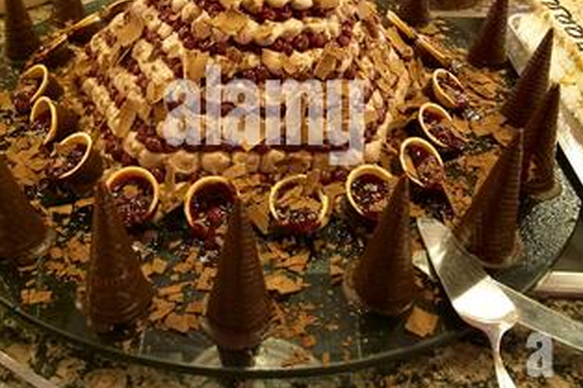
**What depth would a depth sensor at the camera report for the pyramid-shaped chocolate cake at pixel 240,36, in centimeters? Leave out the unit.**
88.4

**How far is the chocolate-coated wafer cone at pixel 238,290 from where the picture was taken, in centimeters? Leave out the unit.**
71.5

**gripper aperture needed for the chocolate-coated wafer cone at pixel 238,290, in centimeters? Leave out the unit.**
4.4

